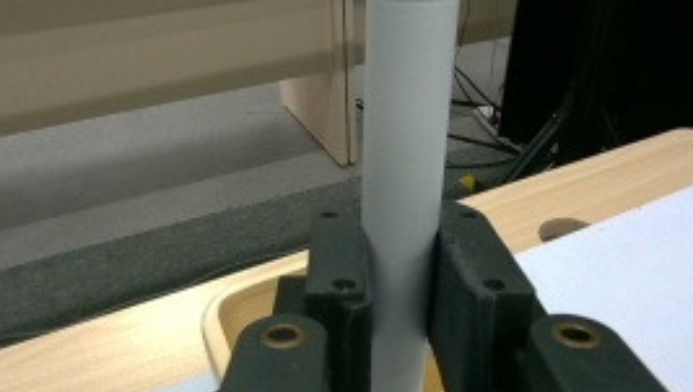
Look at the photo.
> Hey, which is nearer the camera, point (125, 71) or the light wooden cup at (232, 312)?
The light wooden cup at (232, 312), I think.
> Point (136, 227) or the white pen at (403, 131), which one's closer?
The white pen at (403, 131), it seems.
> Who is nearer to the camera, point (491, 305) or point (590, 305)?
It looks like point (491, 305) is nearer.
> What depth does the camera see point (125, 16) at in m?
About 1.37 m.
> Which is nearest the camera out of point (307, 136) and point (330, 45)?
That would be point (330, 45).
